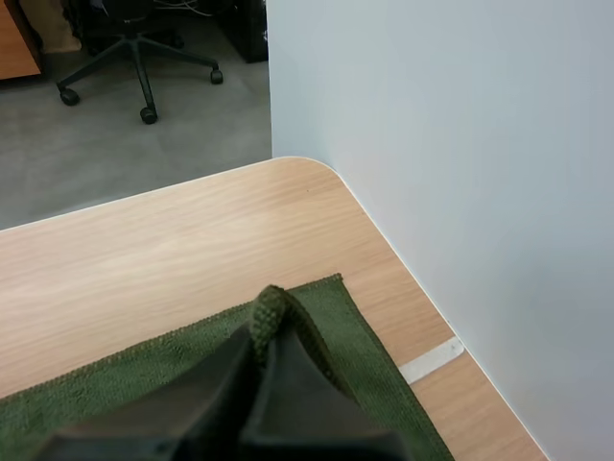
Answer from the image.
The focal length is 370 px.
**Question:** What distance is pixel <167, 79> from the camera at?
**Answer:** 170 centimeters

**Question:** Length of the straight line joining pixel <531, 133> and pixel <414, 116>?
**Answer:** 8 centimeters

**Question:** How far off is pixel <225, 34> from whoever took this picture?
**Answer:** 200 centimeters

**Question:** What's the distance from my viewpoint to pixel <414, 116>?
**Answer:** 22 centimeters

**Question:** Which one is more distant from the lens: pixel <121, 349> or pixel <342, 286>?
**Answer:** pixel <342, 286>

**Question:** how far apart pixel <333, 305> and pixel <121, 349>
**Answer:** 14 centimeters

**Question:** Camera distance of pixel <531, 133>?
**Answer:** 16 centimeters

